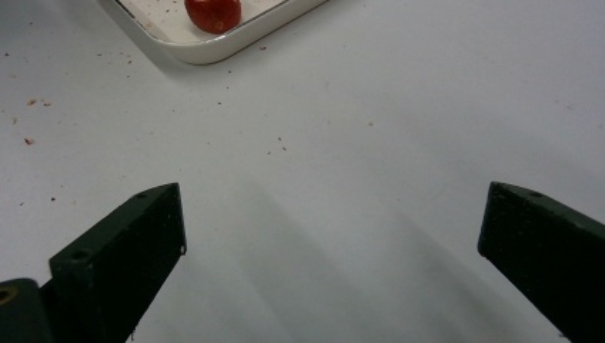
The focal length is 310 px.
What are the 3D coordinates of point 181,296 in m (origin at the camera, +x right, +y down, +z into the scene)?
(-0.044, 0.046, 0.113)

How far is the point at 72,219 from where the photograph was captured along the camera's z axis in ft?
0.427

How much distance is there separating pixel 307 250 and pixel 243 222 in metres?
0.029

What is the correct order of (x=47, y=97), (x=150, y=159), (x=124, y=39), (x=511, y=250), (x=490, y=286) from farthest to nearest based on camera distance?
(x=124, y=39)
(x=47, y=97)
(x=150, y=159)
(x=490, y=286)
(x=511, y=250)

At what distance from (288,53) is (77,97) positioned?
0.385 ft

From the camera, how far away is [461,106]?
152 millimetres

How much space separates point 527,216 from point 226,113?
0.130m

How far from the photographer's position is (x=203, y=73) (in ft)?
0.562

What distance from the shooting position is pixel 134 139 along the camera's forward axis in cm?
15.0

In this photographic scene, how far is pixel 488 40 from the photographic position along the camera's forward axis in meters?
0.175

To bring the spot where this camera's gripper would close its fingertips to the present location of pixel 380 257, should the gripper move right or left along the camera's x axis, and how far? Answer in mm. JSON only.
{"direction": "right", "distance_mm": 21}

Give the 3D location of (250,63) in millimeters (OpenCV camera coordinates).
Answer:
(-29, -60, 174)

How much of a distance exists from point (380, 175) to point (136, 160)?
112mm

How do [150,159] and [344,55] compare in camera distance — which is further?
[344,55]

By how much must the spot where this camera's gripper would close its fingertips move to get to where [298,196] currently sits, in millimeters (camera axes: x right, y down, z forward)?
(-10, 4, 19)

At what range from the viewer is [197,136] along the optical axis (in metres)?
0.149

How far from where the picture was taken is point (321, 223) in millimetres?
125

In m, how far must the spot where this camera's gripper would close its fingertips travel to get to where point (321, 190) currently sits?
0.020

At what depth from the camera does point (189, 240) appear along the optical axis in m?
0.123

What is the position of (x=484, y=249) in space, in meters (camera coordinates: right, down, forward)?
(0.051, 0.022, 0.087)

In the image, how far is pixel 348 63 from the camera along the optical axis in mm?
171

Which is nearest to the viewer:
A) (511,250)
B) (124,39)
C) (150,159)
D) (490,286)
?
(511,250)

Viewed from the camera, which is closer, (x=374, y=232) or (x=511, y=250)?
(x=511, y=250)

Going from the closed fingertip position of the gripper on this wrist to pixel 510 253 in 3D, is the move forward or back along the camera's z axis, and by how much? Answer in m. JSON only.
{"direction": "back", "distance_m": 0.035}

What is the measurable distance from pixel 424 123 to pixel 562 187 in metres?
0.061

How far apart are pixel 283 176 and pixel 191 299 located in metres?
0.060

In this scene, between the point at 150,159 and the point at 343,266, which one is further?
the point at 150,159
